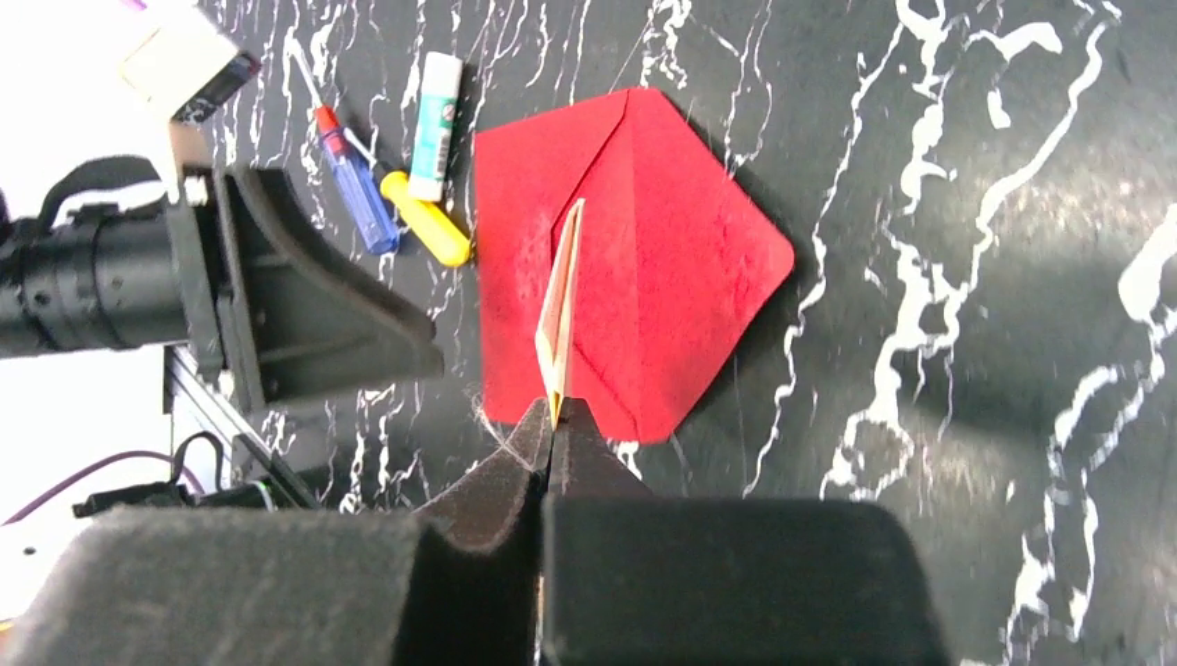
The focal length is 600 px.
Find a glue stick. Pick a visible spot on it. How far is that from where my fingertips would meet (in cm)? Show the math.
Where the fingertips would meet: at (557, 410), depth ≈ 14.9 cm
Glue stick: at (443, 65), depth ≈ 33.4 cm
Ahead = object depth − fingertip depth = 33.4 − 14.9 = 18.5 cm
Right of the fingertips ≈ -7.4 cm
Down from the fingertips ≈ -17.0 cm
Distance = √(ahead² + right² + down²) = √(18.5² + (-7.4)² + (-17.0)²) = 26.2 cm
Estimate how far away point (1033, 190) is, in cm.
18.3
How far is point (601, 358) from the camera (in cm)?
29.4
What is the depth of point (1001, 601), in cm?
19.8
